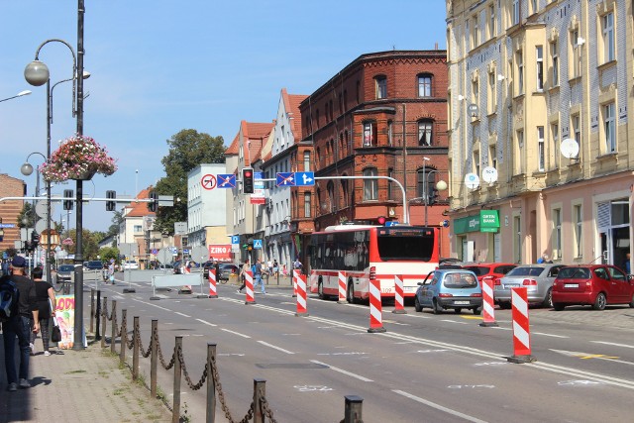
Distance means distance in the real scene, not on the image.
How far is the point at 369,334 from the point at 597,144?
1809cm

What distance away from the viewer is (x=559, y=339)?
22.4 metres

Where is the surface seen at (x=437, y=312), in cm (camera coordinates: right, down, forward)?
(384, 322, 3344)

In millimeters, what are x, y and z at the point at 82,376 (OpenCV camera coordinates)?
(-3510, 2479, 15711)

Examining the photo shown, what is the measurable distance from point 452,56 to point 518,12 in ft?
29.3

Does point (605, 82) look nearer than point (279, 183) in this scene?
Yes

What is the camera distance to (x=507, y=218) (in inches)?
1906

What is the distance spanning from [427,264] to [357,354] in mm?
19581

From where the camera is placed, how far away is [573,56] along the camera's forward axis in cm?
4188

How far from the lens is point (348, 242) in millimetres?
41500

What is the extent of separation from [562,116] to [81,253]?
27.5 metres

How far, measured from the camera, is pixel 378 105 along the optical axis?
233ft

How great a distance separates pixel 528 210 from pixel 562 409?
34.4 metres

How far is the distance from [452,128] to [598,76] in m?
17.4

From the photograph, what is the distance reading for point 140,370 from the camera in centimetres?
1658

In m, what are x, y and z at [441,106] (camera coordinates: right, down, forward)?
(8.42, -7.11, 71.00)

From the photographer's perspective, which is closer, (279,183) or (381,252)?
(381,252)

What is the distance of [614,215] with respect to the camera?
38188 millimetres

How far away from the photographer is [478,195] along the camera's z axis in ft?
173

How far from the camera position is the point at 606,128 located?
38969 mm

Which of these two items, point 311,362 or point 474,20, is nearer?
point 311,362

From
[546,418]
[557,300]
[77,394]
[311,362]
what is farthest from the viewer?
[557,300]

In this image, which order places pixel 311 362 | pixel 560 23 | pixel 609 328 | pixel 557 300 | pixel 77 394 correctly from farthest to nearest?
pixel 560 23, pixel 557 300, pixel 609 328, pixel 311 362, pixel 77 394
